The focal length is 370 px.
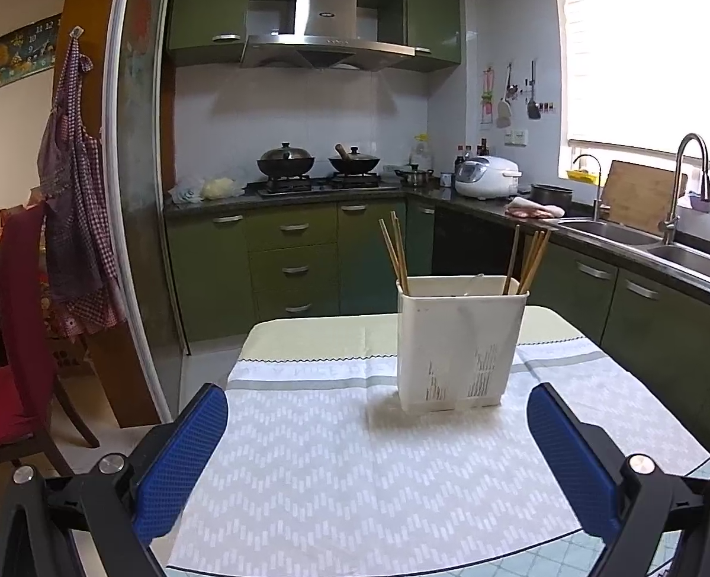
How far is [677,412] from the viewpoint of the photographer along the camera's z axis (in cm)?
65.4

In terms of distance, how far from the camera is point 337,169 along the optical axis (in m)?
2.085

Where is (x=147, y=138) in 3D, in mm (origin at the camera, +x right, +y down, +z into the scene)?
(-917, -646, 1310)

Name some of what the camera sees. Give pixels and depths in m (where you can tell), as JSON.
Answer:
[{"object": "red chair", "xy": [7, 372]}, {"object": "sink counter", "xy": [670, 254]}, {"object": "white slotted utensil holder", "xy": [460, 346], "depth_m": 0.390}, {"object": "white chevron cloth", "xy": [380, 491], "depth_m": 0.320}]

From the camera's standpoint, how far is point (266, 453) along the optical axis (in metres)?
0.369

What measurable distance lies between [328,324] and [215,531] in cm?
43.4

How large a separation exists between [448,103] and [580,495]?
2.542 meters

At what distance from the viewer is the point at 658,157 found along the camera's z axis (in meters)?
1.068

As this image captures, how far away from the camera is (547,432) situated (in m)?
0.088

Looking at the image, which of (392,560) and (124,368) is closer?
(392,560)

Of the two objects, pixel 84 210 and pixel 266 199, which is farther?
pixel 266 199

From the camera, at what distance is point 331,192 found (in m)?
1.833

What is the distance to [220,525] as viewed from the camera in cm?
27.2

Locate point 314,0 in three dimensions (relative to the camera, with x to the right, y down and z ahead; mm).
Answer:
(-262, -1661, 1617)

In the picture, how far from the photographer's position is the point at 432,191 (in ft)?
6.414

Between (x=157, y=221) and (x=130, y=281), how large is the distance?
72.9cm

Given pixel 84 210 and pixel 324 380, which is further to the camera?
pixel 84 210

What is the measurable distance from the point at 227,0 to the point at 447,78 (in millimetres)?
1506
